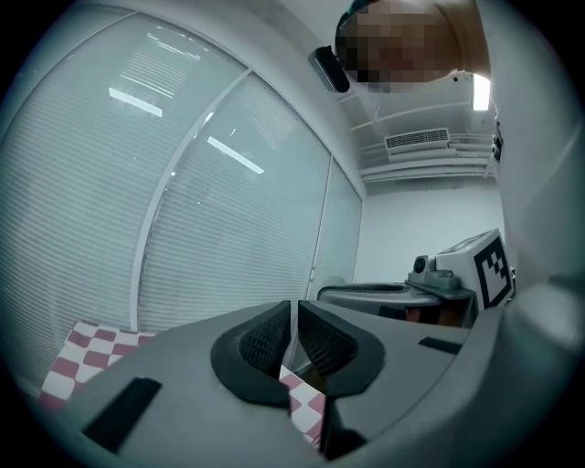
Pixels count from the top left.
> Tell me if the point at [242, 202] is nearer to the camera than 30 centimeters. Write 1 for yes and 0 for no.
0
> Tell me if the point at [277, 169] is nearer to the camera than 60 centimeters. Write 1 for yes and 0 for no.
0
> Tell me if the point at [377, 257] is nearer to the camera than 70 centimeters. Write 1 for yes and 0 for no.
0
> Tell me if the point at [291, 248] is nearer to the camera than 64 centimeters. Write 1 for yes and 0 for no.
0
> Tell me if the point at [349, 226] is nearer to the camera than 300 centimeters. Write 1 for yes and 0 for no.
1
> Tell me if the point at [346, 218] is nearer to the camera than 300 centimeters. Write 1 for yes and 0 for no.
1
